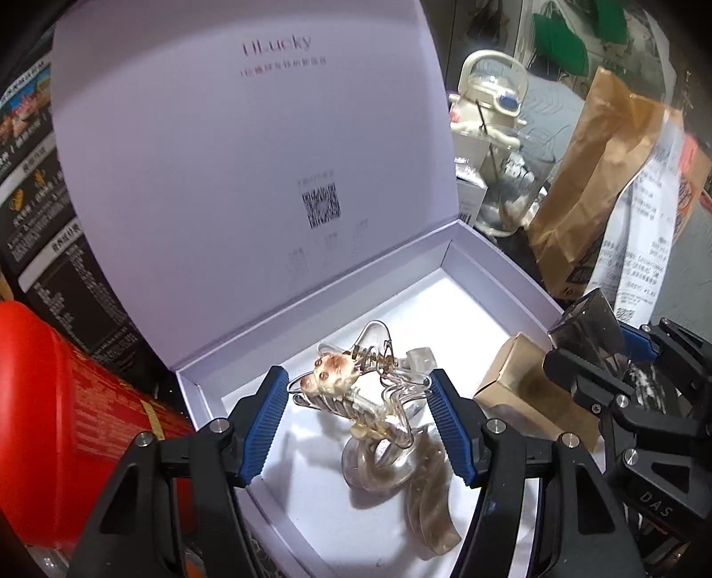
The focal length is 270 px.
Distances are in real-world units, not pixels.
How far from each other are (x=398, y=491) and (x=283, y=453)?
75mm

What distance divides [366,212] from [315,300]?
0.058 metres

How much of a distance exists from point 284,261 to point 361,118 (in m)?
0.086

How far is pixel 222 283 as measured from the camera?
0.391 feet

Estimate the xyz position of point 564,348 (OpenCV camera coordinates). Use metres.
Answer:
(0.103, 0.023, 0.104)

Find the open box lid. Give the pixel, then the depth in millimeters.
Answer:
(249, 147), 99 millimeters

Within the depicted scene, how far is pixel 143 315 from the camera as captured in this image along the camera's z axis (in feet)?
0.330

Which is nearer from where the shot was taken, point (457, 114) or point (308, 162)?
point (308, 162)

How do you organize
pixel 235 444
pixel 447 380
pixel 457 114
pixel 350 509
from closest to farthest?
pixel 235 444 → pixel 447 380 → pixel 350 509 → pixel 457 114

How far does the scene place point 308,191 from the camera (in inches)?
4.87

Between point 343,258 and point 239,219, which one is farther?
point 343,258

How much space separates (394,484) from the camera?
0.113m

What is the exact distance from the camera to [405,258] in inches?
7.27

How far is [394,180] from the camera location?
0.485ft

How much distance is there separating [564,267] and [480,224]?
111 millimetres

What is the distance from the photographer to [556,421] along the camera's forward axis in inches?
4.81

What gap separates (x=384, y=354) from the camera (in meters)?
0.118

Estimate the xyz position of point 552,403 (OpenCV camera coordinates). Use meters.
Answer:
(0.124, 0.064, 0.129)
